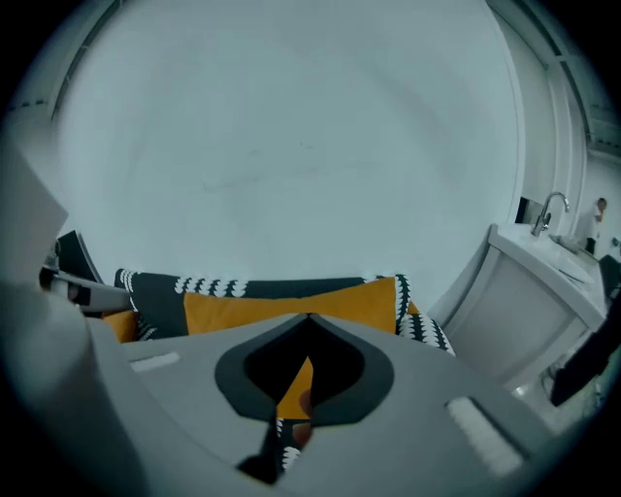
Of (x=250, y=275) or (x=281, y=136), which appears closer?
(x=281, y=136)

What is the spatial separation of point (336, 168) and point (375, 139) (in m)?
0.113

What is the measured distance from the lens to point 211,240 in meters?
0.394

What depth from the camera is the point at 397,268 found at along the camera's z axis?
40.5cm

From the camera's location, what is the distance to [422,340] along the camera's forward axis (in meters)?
0.299

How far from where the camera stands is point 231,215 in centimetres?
36.0

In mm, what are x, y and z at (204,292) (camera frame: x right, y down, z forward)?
(-351, 153, 401)

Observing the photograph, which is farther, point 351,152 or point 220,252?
point 220,252

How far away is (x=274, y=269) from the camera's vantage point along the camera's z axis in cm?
42.2

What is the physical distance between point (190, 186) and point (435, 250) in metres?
0.745

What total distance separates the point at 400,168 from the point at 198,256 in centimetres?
64.5

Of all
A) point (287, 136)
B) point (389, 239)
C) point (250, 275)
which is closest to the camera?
point (287, 136)

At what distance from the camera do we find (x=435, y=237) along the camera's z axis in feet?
1.180

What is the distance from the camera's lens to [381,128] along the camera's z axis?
261 millimetres

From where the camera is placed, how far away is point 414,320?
0.353 metres

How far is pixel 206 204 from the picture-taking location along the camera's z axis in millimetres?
348

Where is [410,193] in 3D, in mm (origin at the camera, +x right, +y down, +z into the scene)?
(246, -130, 318)

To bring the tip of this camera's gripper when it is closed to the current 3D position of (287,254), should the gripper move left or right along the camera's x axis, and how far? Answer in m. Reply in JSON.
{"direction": "left", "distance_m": 0.062}

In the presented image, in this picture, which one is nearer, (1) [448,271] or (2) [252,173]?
(2) [252,173]

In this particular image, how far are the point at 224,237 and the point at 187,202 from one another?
15.8cm

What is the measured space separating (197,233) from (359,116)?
537mm

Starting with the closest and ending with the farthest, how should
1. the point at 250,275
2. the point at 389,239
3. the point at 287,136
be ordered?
1. the point at 287,136
2. the point at 389,239
3. the point at 250,275

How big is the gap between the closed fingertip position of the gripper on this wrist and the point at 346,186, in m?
0.300

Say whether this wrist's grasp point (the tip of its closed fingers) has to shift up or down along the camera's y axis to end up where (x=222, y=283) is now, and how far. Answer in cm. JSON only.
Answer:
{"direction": "down", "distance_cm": 7.1}

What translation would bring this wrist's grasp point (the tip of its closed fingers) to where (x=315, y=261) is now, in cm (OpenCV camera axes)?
(1.6, -0.8, 30.0)

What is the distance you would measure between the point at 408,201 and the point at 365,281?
24.5cm

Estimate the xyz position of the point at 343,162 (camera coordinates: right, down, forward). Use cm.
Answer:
(6.8, -18.6, 30.0)
